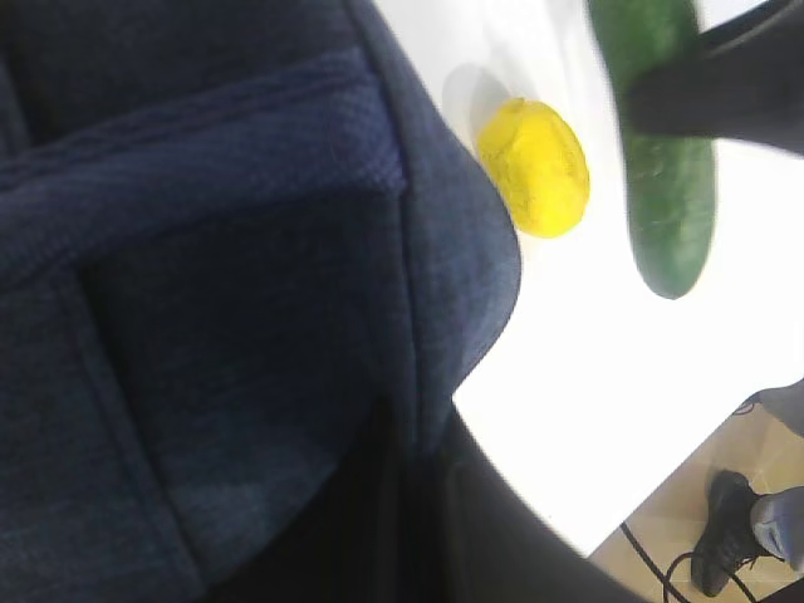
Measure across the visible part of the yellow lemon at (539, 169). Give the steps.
Real size ≈ 6.4 cm
Endpoints: (504, 105), (571, 227)
Size in pixels = √((571 - 504)² + (227 - 105)²) = 139 px
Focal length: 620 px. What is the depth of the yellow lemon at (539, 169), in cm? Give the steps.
Distance = focal length · real size / size in pixels = 620 · 6.4 / 139 = 28.5 cm
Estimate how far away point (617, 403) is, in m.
0.364
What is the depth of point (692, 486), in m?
1.610
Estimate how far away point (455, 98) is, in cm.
29.1
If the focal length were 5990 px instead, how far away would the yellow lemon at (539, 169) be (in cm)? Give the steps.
Distance = focal length · real size / size in pixels = 5990 · 6.4 / 139 = 275.8 cm
